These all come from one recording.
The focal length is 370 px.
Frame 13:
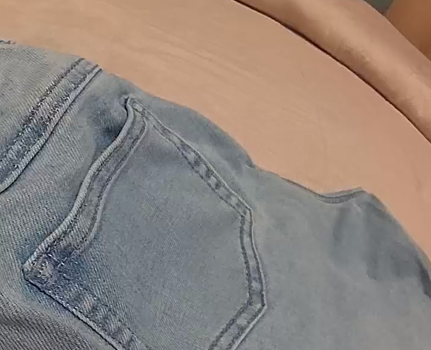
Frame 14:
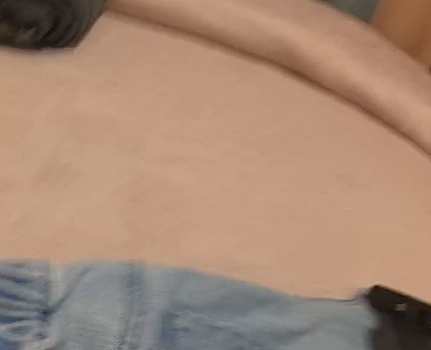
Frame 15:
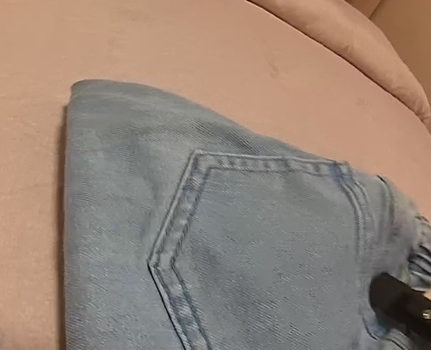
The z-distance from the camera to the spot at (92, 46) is 25.4 cm.
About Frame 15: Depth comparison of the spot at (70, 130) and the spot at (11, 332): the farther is the spot at (70, 130).
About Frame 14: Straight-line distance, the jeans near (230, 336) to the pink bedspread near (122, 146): 17.7 cm.
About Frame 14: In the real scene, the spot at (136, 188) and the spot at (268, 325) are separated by 13.1 cm, point to point.
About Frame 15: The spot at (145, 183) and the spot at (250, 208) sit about 4.7 cm from each other.
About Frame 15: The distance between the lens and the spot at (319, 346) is 14.7 cm.
